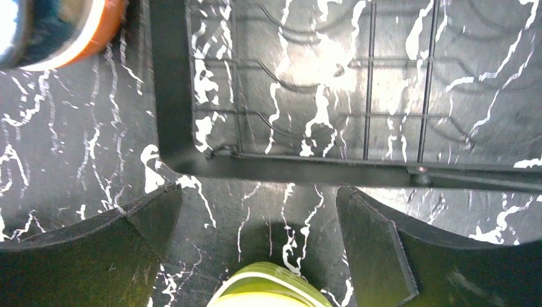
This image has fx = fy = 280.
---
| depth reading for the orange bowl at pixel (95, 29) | 172 mm |
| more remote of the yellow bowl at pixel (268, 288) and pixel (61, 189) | pixel (61, 189) |
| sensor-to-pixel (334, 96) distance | 209 mm |
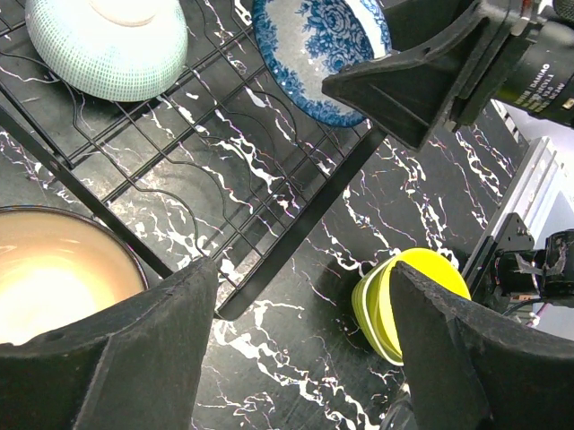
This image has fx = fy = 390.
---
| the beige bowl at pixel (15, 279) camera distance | 240 mm |
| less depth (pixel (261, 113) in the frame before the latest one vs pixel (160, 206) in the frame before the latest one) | pixel (160, 206) in the frame before the latest one |
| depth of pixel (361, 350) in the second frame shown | 409 mm |
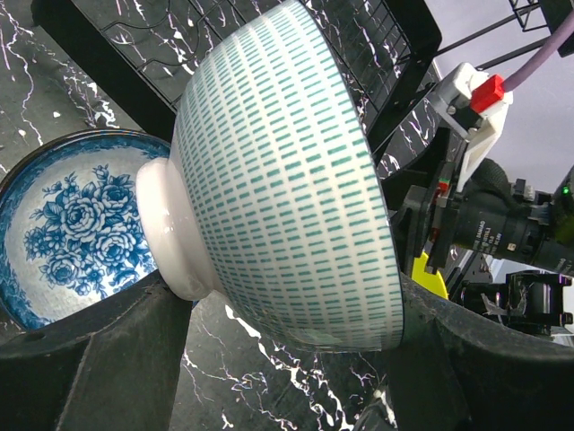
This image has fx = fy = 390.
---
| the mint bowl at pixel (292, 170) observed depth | 82 mm |
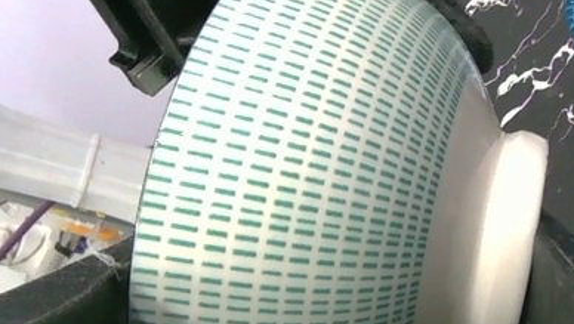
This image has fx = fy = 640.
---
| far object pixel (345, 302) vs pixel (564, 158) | pixel (564, 158) |
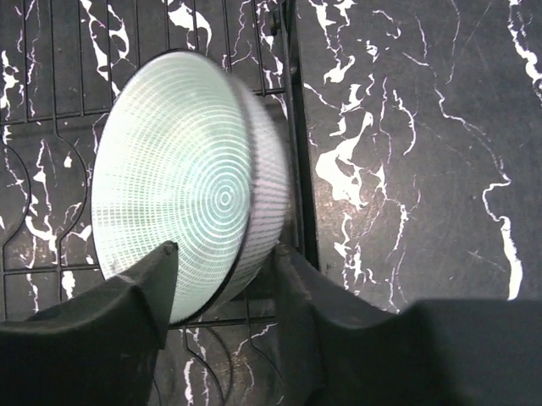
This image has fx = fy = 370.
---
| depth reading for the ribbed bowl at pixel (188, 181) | 183 mm |
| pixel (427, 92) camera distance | 231 mm |
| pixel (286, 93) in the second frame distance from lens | 329 mm |
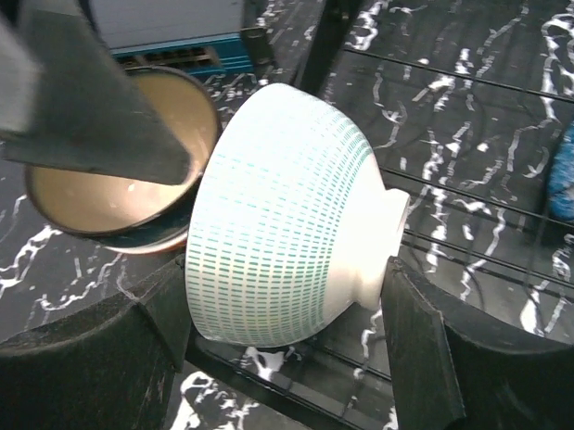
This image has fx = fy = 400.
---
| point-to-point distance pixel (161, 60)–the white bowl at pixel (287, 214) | 287 mm |
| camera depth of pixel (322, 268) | 131 mm |
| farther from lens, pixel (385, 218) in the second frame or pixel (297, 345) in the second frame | pixel (385, 218) in the second frame |
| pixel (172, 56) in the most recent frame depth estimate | 347 mm |
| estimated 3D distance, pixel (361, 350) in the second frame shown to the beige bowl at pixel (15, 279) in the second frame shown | 316 mm |
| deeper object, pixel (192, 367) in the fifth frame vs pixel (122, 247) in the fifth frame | pixel (192, 367) in the fifth frame |
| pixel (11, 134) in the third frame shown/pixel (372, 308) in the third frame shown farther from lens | pixel (11, 134) in the third frame shown |
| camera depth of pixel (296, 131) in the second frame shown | 408 mm |
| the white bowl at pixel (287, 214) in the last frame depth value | 125 mm |
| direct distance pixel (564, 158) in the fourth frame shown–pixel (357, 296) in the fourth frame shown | 347 mm |
